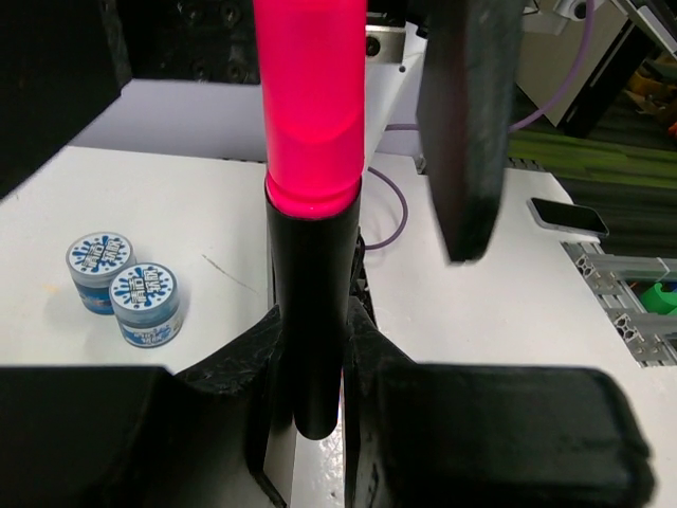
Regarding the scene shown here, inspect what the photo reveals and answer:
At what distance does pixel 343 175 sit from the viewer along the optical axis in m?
0.07

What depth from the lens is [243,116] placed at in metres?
0.70

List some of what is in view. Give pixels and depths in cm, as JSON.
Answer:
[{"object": "black highlighter", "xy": [309, 318], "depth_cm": 8.8}]

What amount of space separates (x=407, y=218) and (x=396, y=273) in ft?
0.42

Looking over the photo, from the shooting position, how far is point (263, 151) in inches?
29.57

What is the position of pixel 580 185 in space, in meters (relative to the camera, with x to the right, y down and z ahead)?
(1.547, -0.461, 2.637)

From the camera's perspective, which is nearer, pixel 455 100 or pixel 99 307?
pixel 455 100

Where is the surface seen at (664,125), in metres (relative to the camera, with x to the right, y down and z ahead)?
(2.964, -1.202, 3.733)

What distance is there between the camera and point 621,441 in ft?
0.10

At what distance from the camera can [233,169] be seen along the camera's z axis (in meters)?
0.69

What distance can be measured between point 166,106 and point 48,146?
2.166ft

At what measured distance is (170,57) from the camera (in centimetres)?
11.8

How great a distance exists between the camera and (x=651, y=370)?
58.2cm

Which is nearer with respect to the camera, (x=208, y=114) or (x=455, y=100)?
(x=455, y=100)

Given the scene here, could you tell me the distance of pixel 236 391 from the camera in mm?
62

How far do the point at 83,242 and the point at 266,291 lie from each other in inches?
8.36

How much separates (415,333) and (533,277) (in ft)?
0.82

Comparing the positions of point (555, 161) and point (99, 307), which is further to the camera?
point (555, 161)
